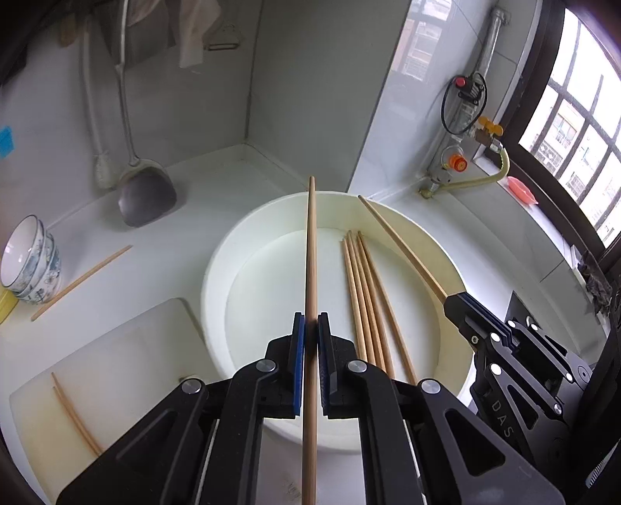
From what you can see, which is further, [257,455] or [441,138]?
[441,138]

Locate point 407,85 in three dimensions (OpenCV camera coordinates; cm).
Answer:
(12.1, -21.7, 22.0)

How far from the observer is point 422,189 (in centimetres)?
50.2

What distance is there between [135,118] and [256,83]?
22.3cm

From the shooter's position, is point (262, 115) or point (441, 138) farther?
point (441, 138)

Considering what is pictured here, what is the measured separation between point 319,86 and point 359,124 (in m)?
0.086

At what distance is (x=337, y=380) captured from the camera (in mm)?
70

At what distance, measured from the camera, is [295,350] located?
8.4 centimetres

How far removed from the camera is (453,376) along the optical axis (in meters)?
0.199

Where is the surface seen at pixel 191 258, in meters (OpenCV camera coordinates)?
(-0.163, -0.001, 0.298)

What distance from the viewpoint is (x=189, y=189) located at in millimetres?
381

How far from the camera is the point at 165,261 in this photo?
286mm

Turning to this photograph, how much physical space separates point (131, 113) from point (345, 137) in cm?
33.2

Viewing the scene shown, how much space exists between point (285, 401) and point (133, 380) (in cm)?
23.1

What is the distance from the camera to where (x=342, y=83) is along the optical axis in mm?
233

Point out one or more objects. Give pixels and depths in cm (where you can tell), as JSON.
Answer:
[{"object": "stacked bowls", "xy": [29, 264]}, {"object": "single chopstick", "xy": [80, 280]}, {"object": "cream basin", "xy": [217, 264], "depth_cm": 21.5}, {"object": "cutting board", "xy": [117, 350], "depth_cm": 18.9}]

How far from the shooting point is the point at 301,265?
29.4cm

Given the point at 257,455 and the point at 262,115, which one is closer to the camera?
the point at 257,455
